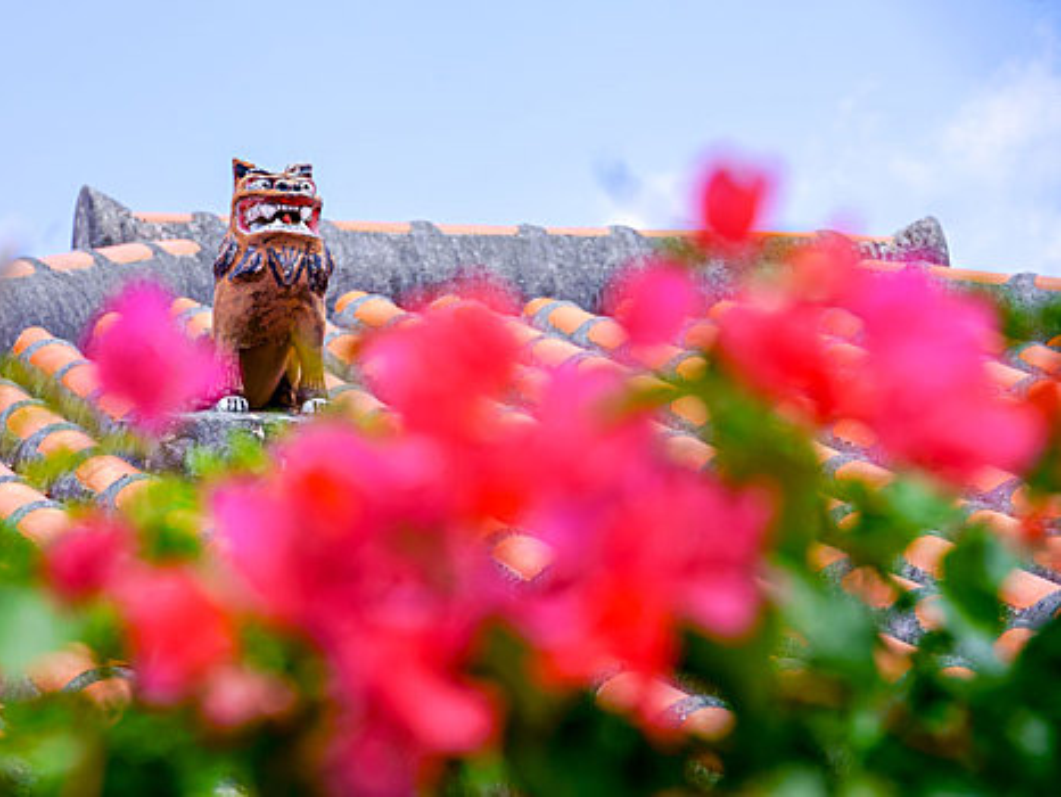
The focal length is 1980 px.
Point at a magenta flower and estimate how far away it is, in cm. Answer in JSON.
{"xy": [153, 358], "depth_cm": 67.0}
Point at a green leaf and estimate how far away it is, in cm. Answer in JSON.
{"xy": [19, 625], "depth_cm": 56.6}
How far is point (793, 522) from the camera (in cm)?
56.9
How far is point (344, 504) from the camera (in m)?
0.525
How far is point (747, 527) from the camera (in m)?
0.535
